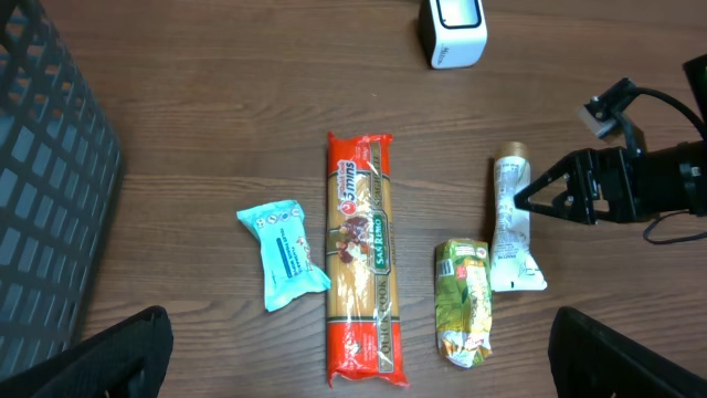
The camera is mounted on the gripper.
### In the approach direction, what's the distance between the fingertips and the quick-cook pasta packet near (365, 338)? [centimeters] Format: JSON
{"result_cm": 21.0}

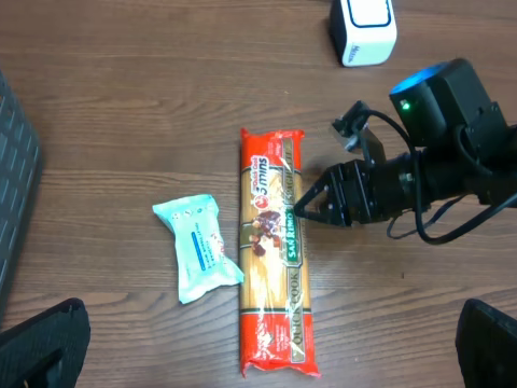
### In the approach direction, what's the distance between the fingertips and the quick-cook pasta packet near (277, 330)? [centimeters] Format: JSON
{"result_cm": 21.0}

